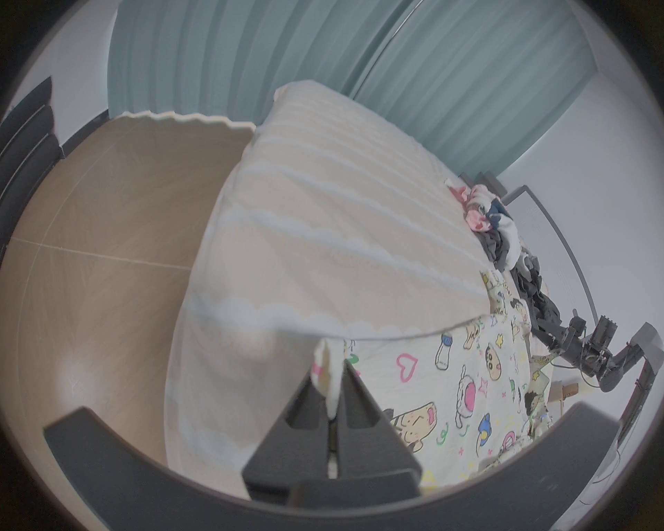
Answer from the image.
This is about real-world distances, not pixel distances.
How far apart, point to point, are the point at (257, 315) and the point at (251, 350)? 2.0 cm
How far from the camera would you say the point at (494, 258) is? 39.6 cm
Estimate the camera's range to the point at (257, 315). 10.0 cm
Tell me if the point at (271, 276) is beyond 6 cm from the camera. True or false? true
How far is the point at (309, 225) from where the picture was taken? 15.1 cm
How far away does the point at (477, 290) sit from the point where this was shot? 25.0 cm
